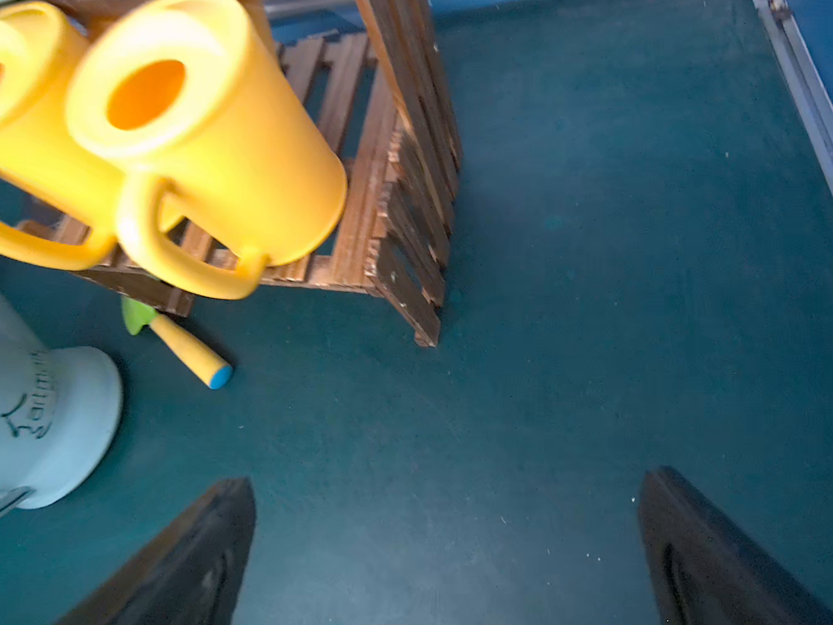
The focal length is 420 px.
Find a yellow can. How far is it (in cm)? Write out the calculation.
Location: (186, 107)
Edge pixels: (121, 196), (291, 90)
Span in the image = √((291 - 121)² + (196 - 90)²) = 200 px
Real span ≈ 9.1 cm
Distance from the camera = focal length × real span / span in the image = 420 × 9.1 / 200 = 19.1 cm
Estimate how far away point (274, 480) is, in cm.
37.6
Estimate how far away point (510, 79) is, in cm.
48.9
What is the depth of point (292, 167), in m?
0.232
